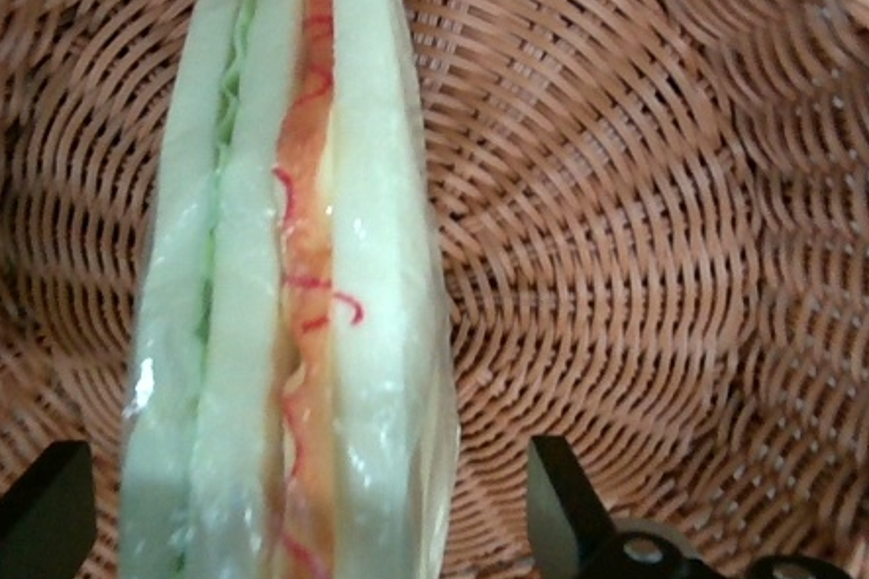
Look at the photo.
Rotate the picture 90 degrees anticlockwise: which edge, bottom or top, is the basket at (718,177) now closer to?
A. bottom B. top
B

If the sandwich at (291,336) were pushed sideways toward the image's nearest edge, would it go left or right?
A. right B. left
B

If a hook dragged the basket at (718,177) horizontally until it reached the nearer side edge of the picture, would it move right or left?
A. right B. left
A

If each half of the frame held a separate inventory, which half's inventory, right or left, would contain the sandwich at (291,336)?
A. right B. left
B

